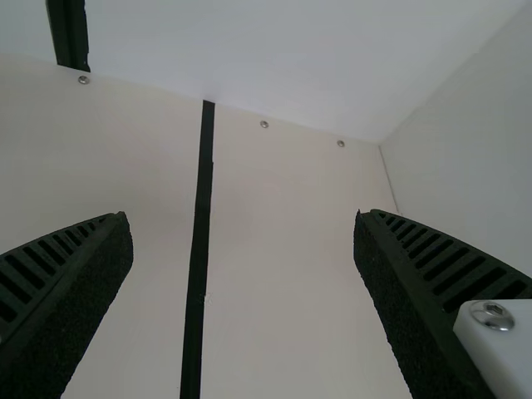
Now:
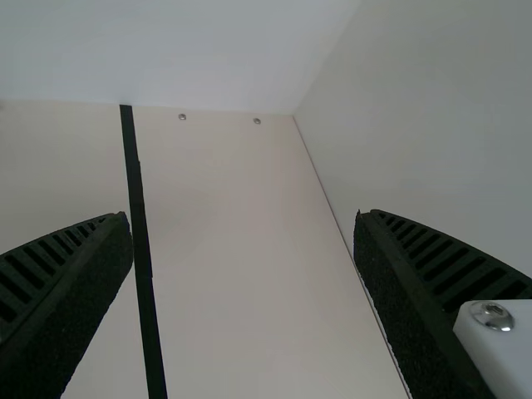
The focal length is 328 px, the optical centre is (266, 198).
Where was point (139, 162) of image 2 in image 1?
[212, 163]
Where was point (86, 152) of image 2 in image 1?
[162, 142]
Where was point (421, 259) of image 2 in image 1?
on the gripper
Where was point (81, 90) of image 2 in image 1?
[170, 78]
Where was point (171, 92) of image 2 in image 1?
[259, 96]
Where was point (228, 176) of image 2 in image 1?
[302, 197]
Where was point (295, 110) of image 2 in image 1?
[383, 140]
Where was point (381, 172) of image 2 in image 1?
[492, 228]
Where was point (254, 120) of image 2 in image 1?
[338, 142]
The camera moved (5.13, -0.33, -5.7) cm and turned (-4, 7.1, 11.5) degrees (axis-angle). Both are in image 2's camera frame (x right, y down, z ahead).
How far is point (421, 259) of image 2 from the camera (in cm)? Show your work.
Match in image 1: it moves with the camera, so can't triangulate
Depth by eye ≈ 8.4 cm
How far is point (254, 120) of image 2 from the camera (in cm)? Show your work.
Match in image 1: (338, 142)
Lens distortion: small
With the camera's turn undone = (338, 142) rotated by (4, -7.1, -11.5) degrees = (283, 110)
Disparity in x = 283 - 254 = 29 px
Pixels from centre = 283 - 266 = 17 px
Depth = (focal length · move right - pixels from centre · move ahead) / disparity = (328 · 5.13 - 17 · (-5.7)) / 29 = (1682.64 - (-96.9)) / 29 = 1779.54 / 29 = 61.4 cm
